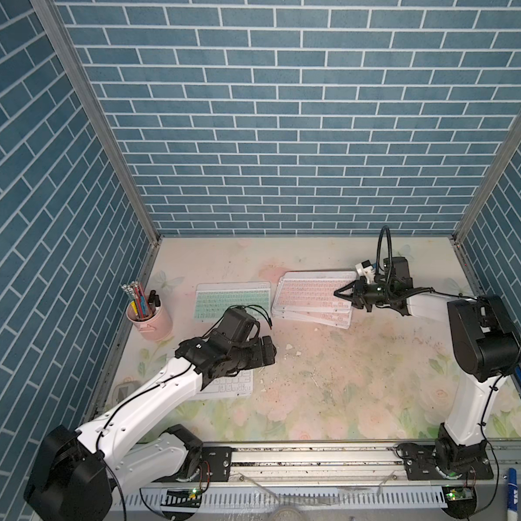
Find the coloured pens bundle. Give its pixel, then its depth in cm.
(144, 306), 88.6 cm
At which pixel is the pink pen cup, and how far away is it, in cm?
(158, 327), 90.7 cm
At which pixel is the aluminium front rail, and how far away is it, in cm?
(374, 465), 76.6 cm
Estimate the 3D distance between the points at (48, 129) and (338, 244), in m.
0.92
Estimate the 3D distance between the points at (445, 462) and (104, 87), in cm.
123.0
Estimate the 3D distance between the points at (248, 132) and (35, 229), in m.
0.59
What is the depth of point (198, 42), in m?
0.77
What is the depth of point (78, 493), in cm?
38.2
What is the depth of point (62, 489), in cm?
41.6
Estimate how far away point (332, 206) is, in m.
1.17
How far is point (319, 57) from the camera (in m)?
0.80
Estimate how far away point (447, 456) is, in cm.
66.8
